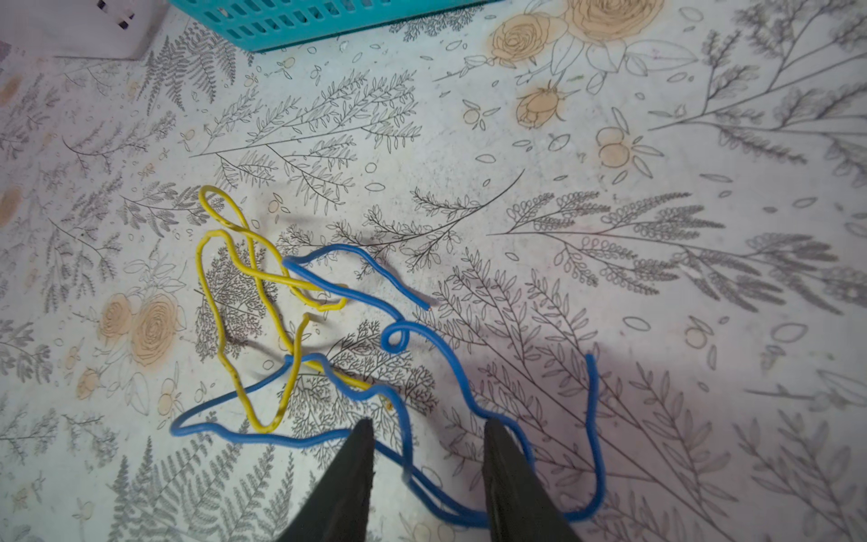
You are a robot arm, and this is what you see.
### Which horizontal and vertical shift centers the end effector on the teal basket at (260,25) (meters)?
For a straight-on approach to the teal basket at (260,25), shift the end effector 0.099 meters to the left and 0.125 meters up.

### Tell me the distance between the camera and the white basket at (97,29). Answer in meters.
The estimated depth of the white basket at (97,29) from the camera is 0.235 meters.

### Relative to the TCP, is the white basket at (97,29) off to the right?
no

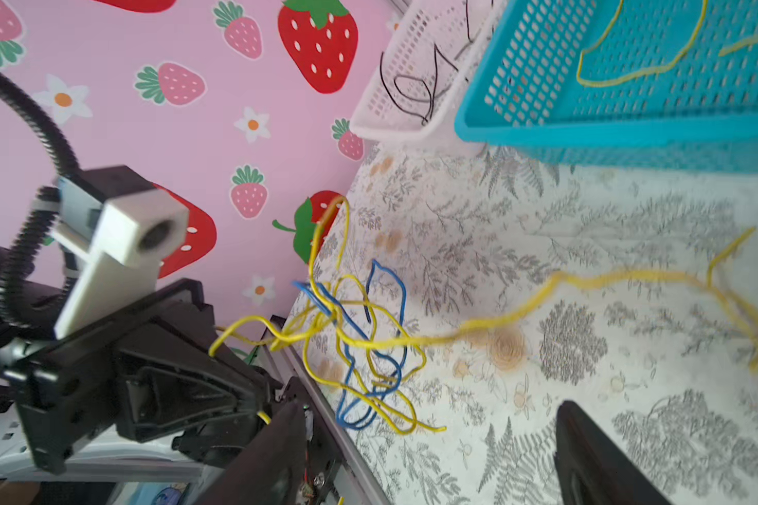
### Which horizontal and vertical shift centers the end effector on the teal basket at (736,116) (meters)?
For a straight-on approach to the teal basket, shift the end effector 0.148 meters to the right and 0.057 meters up.

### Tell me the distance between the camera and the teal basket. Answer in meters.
The estimated depth of the teal basket from the camera is 0.165 meters.

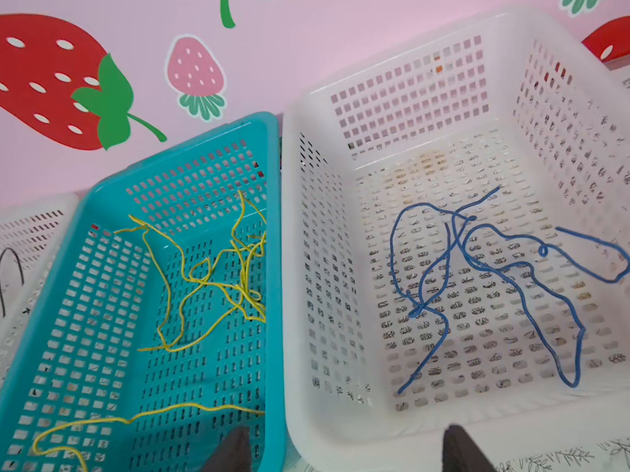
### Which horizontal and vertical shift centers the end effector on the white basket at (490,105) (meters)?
For a straight-on approach to the white basket at (490,105), shift the end effector 0.164 meters to the right and 0.031 meters up.

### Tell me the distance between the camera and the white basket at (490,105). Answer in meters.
The estimated depth of the white basket at (490,105) from the camera is 0.399 meters.

